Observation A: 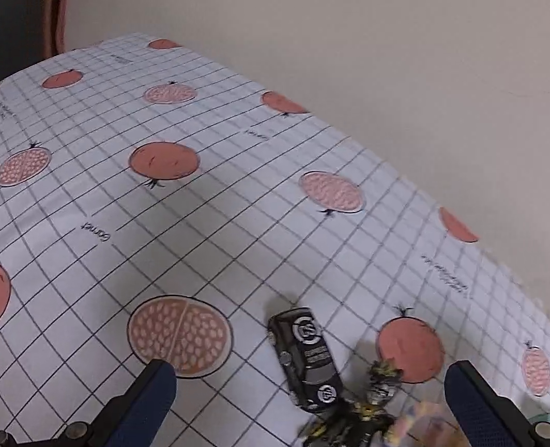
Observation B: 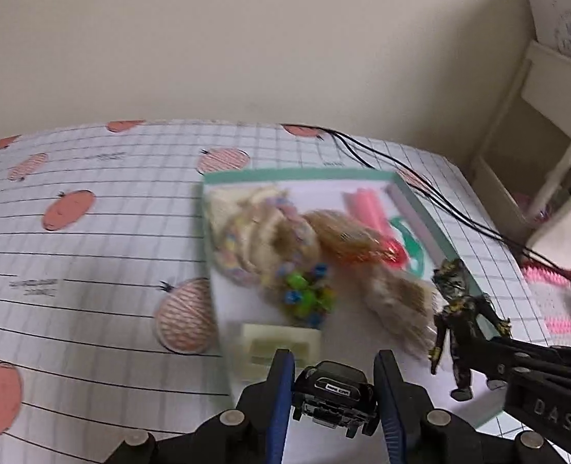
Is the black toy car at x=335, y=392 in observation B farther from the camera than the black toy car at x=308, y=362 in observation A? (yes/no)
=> No.
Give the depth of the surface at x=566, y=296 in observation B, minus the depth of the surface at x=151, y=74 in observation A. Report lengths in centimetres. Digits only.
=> -11
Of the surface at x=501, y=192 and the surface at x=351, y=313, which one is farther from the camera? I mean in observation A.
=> surface at x=501, y=192
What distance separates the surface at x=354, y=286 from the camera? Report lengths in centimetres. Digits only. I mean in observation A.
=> 26
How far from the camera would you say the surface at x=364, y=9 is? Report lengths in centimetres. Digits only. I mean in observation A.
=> 35
